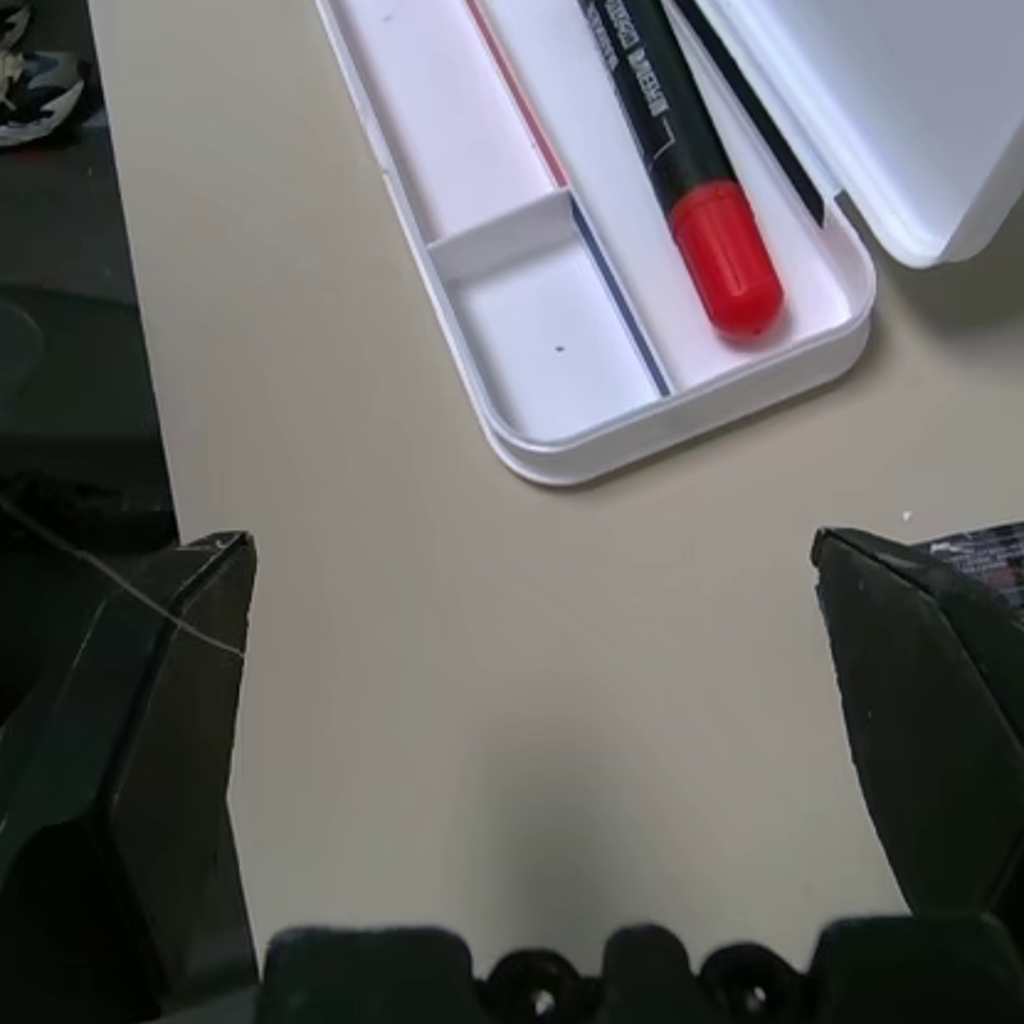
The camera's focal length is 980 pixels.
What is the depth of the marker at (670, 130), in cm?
21.6
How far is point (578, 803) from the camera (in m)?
0.183
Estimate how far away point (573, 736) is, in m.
0.188
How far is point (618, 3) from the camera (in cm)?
23.7
